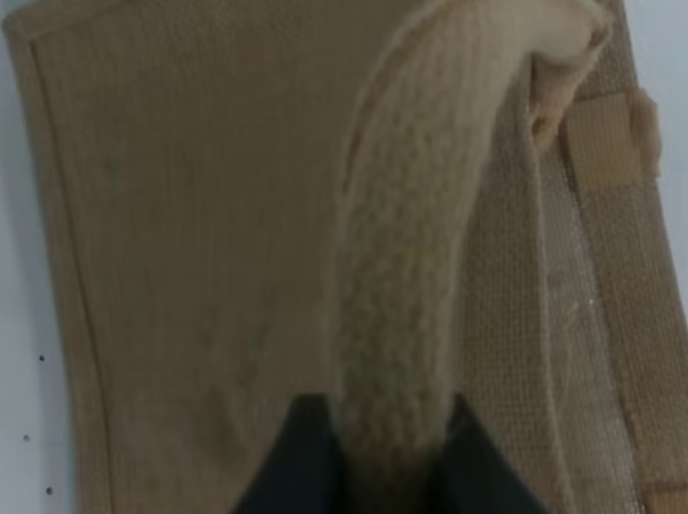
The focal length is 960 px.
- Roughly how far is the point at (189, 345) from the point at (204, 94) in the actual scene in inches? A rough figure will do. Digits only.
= 5
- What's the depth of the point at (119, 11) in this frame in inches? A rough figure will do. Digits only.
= 18
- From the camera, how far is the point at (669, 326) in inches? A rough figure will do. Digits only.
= 17
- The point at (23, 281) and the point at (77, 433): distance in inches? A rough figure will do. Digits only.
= 3
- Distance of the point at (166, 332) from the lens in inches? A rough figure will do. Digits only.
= 18
